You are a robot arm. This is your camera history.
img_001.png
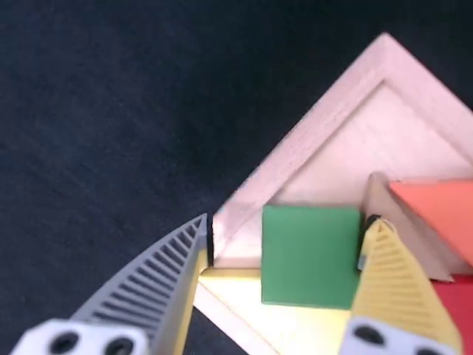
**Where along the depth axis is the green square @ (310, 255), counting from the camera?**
The camera is 12.1 cm from the green square @ (310, 255).

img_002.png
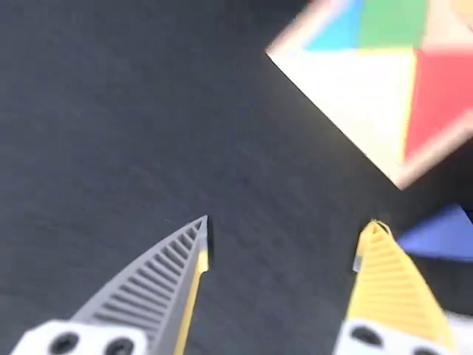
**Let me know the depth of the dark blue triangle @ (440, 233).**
22.4 cm.

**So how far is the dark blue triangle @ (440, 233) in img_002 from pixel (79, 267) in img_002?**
Approximately 26.6 cm.

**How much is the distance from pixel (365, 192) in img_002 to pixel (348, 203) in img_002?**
I get 1.3 cm.

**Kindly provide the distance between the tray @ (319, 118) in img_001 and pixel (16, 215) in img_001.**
I get 13.3 cm.

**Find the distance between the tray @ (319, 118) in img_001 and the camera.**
I'd estimate 11.7 cm.

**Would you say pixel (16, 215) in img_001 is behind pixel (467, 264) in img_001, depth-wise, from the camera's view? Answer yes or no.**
Yes.

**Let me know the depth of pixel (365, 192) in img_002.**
22.2 cm.

